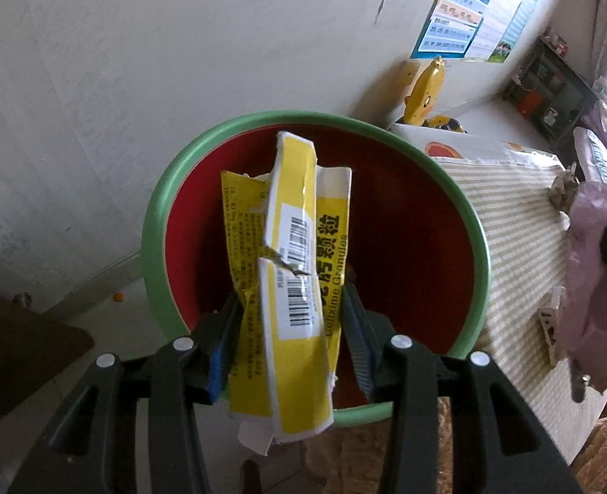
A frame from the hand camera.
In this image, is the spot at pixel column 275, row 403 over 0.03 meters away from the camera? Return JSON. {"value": true}
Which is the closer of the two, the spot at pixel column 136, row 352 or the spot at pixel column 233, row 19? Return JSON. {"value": "spot at pixel column 233, row 19"}
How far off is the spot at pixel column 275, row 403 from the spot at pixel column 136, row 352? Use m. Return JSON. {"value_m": 0.61}
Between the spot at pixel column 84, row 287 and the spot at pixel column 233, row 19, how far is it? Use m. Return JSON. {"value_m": 0.59}
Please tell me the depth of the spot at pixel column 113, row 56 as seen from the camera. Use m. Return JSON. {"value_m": 0.18}
